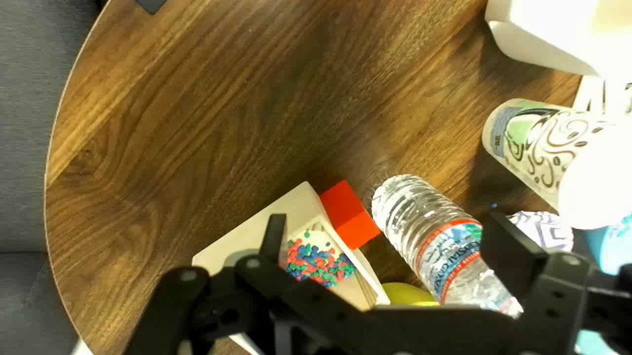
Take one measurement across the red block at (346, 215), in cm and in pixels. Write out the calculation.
True size ≈ 3.0 cm
Edge pixels: (332, 225), (363, 205)
Size in pixels = √((363 − 332)² + (225 − 205)²) = 37 px
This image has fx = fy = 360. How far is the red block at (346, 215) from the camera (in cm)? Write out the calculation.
Distance = focal length × true size ÷ size in pixels = 360 × 3.0 ÷ 37 = 29.2 cm
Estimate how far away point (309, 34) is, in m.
0.280
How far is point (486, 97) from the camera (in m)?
0.341
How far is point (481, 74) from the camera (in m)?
0.328
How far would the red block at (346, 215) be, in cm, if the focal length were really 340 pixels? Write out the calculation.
Distance = focal length × true size ÷ size in pixels = 340 × 3.0 ÷ 37 = 27.6 cm
